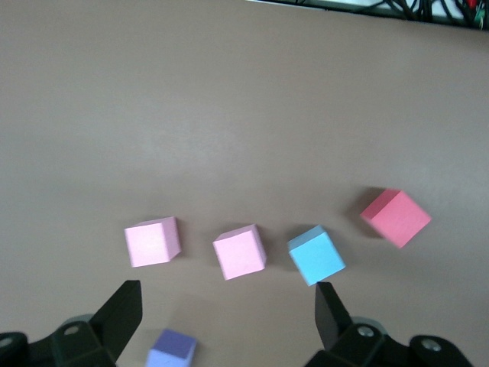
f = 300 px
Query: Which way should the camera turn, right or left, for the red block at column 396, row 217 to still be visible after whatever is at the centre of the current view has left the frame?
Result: Right.
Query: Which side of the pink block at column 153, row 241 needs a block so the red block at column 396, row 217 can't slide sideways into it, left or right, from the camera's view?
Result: Right.
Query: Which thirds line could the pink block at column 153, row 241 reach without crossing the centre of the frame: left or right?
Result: Left.
